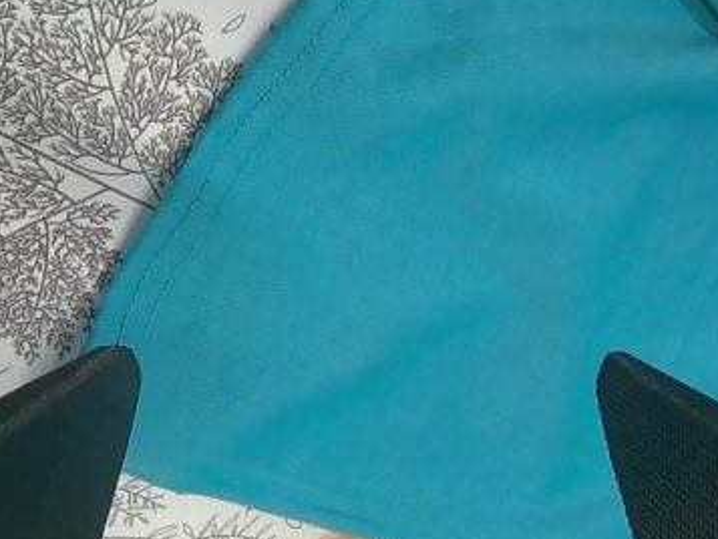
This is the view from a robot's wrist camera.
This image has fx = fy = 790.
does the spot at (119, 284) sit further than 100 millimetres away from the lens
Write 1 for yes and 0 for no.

1

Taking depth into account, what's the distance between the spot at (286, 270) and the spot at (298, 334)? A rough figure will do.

22 millimetres

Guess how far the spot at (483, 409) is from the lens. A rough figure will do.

294 millimetres

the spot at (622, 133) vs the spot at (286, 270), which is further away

the spot at (622, 133)

